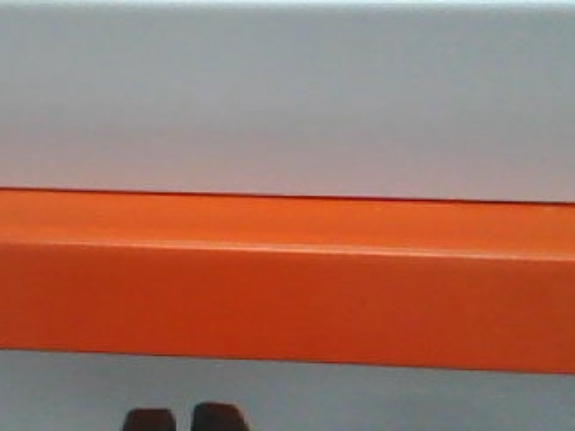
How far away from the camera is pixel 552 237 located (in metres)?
0.122

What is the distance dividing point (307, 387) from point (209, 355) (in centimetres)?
3.6

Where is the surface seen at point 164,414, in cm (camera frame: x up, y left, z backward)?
(-2.6, 1.6, -11.5)

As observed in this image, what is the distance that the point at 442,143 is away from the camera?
17.2 centimetres

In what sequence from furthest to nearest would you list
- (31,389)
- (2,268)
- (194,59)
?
(31,389)
(2,268)
(194,59)

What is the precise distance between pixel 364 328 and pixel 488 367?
2.3cm

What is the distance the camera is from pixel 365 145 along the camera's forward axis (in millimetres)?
172

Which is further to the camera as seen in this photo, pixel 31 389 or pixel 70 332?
pixel 31 389

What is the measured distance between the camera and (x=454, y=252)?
0.523 ft

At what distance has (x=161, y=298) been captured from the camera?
15.7 cm

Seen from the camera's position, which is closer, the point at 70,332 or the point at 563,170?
the point at 563,170

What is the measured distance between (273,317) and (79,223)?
4.1cm

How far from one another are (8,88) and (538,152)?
9.7cm

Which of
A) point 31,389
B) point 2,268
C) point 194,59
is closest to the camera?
point 194,59

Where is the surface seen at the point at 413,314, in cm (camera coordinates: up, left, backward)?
(-1.8, -2.2, -16.0)

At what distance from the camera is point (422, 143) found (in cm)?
17.2

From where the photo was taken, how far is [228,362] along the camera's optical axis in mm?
183

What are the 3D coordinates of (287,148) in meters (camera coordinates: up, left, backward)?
(0.013, 0.000, -0.172)

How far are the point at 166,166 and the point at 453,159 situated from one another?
0.055 m

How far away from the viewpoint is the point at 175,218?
6.57 inches

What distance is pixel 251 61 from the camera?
0.384 ft

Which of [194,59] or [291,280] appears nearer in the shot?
[194,59]

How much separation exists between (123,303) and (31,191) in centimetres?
3.5
